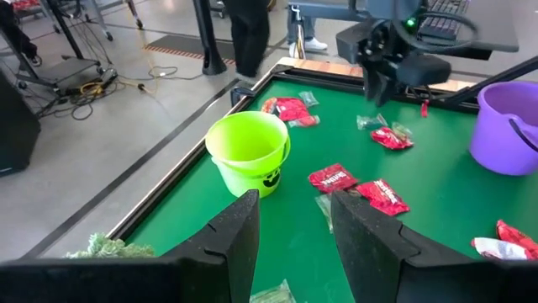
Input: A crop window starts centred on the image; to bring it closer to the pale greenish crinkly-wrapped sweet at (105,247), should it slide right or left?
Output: Left.
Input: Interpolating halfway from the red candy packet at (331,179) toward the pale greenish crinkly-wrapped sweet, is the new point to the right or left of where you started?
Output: Left.
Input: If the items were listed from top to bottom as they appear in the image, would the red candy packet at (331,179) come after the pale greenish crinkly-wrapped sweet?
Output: No.
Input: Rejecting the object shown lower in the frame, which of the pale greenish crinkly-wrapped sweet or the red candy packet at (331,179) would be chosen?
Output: The red candy packet.
